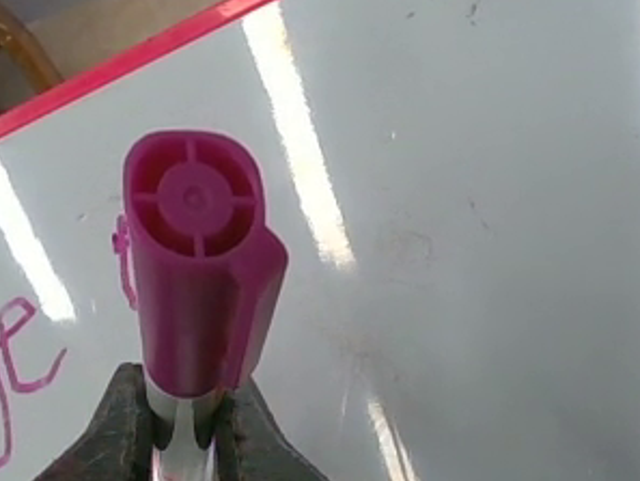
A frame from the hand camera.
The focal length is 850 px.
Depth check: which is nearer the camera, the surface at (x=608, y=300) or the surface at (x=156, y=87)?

The surface at (x=608, y=300).

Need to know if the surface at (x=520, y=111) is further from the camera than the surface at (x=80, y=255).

No.

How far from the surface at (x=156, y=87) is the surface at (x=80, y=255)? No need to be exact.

Roughly 2 inches.

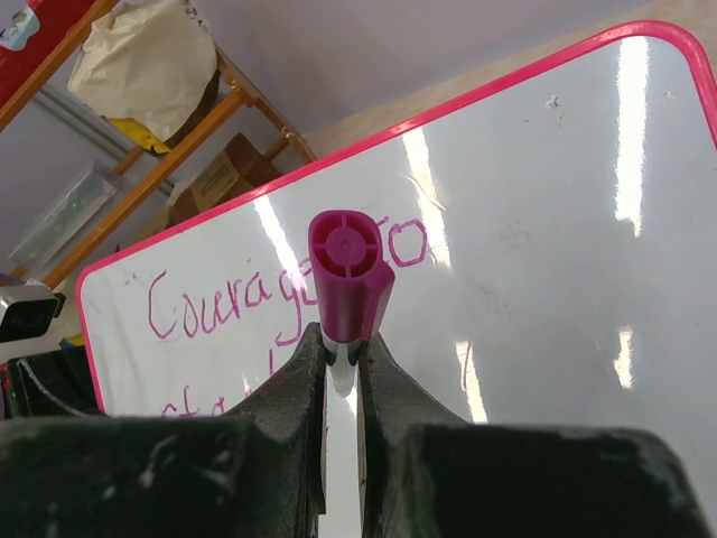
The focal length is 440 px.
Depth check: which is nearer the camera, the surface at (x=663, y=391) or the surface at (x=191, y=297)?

The surface at (x=663, y=391).

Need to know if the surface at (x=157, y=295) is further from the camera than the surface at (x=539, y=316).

Yes.

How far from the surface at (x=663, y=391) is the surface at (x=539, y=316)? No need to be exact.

Roughly 2 inches.

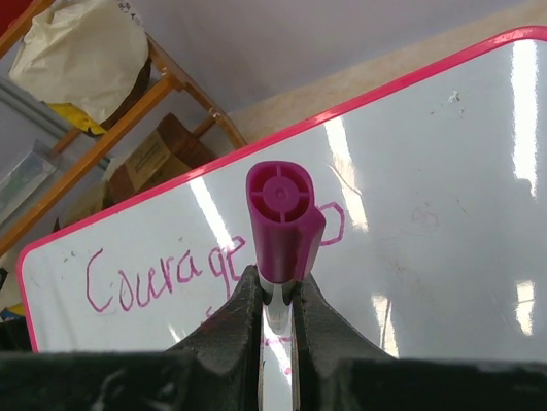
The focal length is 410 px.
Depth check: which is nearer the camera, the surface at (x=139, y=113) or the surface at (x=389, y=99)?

The surface at (x=389, y=99).

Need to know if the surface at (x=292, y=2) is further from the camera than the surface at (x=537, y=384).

Yes.

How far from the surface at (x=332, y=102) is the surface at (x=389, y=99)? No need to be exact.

Roughly 14 inches.

